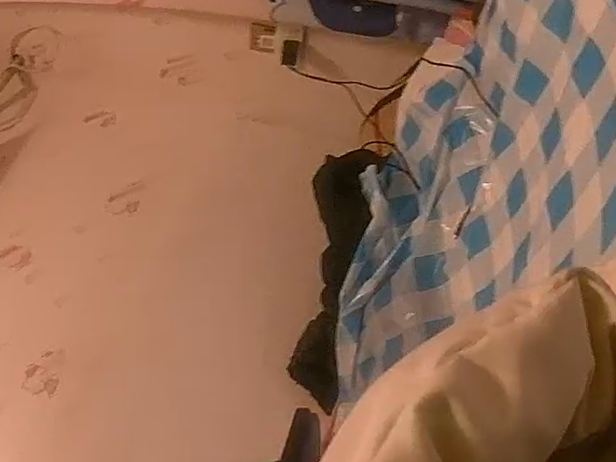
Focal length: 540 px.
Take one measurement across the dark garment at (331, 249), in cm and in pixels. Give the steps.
Actual size ≈ 50.5 cm
Endpoints: (305, 389), (351, 151)
Size in the image = √((351 - 305)² + (389 - 151)²) = 242 px
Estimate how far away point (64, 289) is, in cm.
118.6
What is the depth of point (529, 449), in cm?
8.7
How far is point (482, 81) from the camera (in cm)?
86.7
